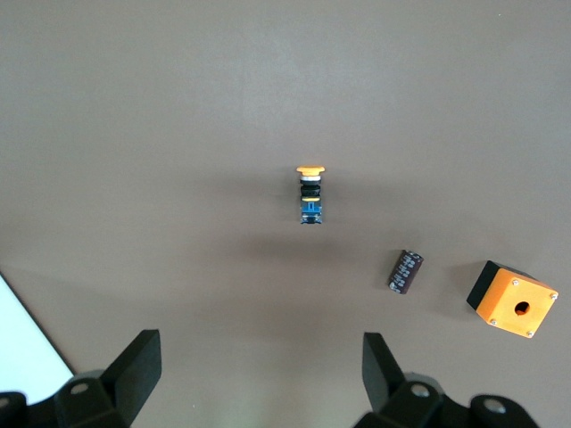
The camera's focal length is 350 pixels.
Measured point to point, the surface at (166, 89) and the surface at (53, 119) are 17 cm apart.
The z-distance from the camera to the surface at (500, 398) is 10 cm.
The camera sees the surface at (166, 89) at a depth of 48 cm.
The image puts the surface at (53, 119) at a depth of 49 cm.
